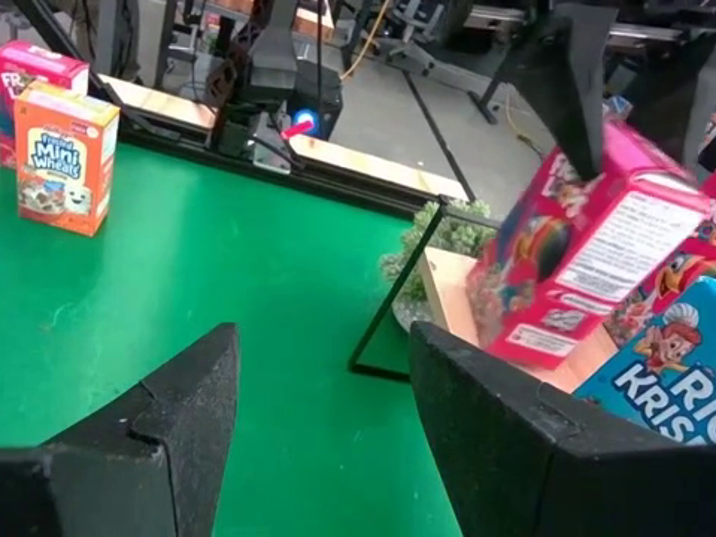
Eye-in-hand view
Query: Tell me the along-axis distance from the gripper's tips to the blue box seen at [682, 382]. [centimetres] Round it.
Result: approx. 4 centimetres
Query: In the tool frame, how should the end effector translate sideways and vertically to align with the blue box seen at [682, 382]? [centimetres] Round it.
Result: right: 11 centimetres, down: 3 centimetres
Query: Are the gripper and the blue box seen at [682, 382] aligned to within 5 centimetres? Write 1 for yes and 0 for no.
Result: 0
